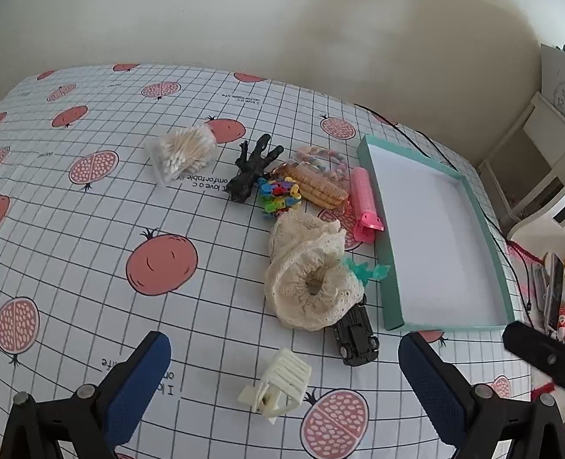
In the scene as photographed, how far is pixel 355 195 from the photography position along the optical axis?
1.056 ft

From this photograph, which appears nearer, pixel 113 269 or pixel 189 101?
pixel 113 269

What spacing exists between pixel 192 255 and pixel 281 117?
11.17 inches

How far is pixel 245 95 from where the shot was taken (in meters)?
0.439

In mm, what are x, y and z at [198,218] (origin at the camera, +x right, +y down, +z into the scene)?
(-87, -12, 272)

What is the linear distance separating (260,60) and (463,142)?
55.9 centimetres

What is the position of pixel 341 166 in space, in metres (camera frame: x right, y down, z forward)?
(0.080, -0.088, 0.357)

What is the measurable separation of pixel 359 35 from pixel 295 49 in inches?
5.64

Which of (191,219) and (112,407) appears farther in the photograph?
(191,219)

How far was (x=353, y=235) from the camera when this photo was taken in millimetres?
306

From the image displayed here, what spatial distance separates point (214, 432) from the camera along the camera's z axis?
0.161m

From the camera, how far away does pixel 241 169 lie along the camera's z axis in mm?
293

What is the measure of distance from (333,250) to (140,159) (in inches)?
10.26

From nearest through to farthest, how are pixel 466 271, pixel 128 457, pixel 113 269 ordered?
1. pixel 128 457
2. pixel 113 269
3. pixel 466 271

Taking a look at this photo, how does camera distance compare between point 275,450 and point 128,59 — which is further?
point 128,59

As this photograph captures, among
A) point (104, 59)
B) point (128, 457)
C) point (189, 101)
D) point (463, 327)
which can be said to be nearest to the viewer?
point (128, 457)

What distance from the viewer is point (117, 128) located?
1.077 ft

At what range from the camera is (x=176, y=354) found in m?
0.192

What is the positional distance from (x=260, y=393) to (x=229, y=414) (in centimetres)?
4.4

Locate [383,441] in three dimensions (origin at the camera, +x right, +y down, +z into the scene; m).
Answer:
(0.095, 0.194, 0.179)

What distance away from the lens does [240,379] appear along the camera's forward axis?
0.634 feet

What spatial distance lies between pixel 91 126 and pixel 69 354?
1.110 feet

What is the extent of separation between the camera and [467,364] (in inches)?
9.53
